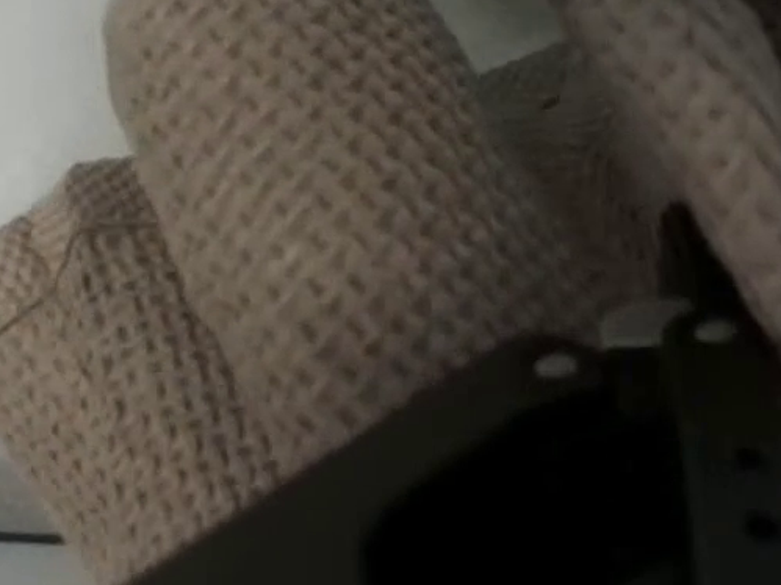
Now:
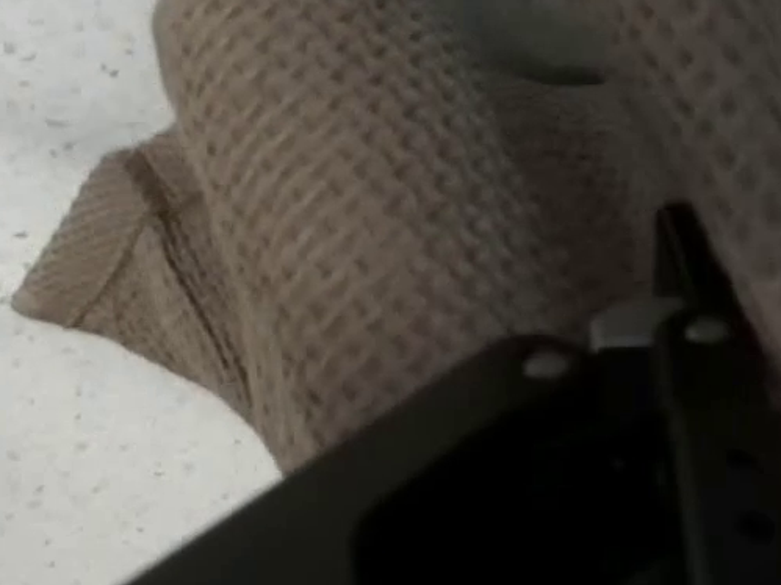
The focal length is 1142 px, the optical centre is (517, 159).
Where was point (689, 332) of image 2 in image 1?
on the gripper
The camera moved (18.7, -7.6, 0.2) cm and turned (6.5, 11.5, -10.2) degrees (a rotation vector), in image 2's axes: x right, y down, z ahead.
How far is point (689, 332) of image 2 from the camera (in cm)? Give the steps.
Match in image 1: it moves with the camera, so can't triangulate
Depth by eye ≈ 12.2 cm
